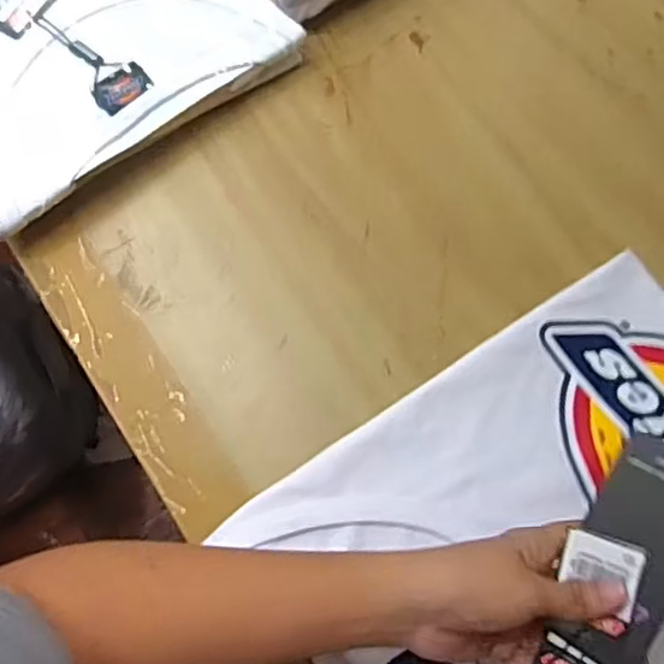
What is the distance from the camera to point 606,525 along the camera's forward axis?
1.263 feet

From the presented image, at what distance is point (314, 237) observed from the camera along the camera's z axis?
512 mm

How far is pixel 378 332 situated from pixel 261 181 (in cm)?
14.0

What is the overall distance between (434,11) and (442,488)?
373mm

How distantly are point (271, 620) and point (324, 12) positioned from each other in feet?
1.456

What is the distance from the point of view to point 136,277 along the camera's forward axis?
48.9cm

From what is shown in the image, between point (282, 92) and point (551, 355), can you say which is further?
point (282, 92)

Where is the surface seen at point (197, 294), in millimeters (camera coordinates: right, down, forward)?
(-95, -27, 491)

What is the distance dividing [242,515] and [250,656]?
0.097 m

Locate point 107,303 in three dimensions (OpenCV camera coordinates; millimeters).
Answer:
(-155, -21, 480)

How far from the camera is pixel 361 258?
0.511 meters

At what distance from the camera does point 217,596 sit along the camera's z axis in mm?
342

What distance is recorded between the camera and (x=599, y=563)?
1.252 feet

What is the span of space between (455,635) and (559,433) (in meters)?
0.163

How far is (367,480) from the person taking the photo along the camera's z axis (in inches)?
17.61

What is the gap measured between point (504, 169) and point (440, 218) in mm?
64

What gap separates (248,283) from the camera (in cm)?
49.7

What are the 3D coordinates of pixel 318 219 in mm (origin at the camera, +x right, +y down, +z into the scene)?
(-13, -82, 517)

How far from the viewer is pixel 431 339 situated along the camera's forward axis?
0.500 m
